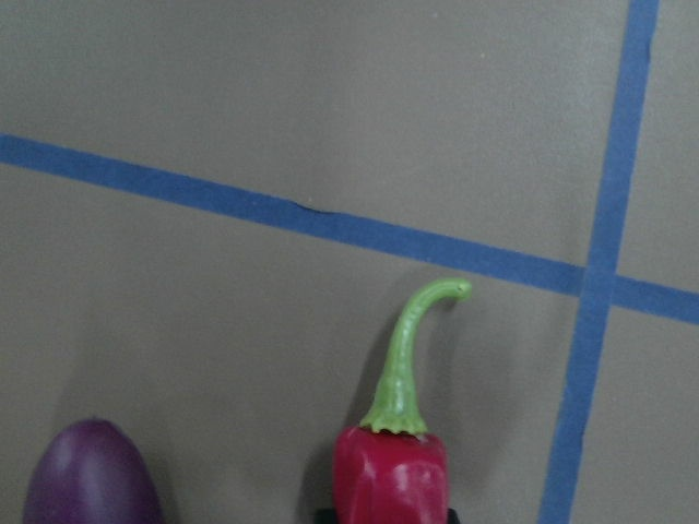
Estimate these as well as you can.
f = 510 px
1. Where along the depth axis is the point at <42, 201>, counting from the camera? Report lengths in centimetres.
Roughly 18.0 cm.
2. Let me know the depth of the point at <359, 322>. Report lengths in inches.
Roughly 6.8 in.
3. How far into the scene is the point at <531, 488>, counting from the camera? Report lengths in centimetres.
Roughly 16.7 cm.
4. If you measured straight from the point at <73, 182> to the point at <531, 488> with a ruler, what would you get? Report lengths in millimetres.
Roughly 189 mm.
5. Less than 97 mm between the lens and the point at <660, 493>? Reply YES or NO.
NO.
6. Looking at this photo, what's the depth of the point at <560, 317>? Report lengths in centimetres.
Roughly 17.0 cm.
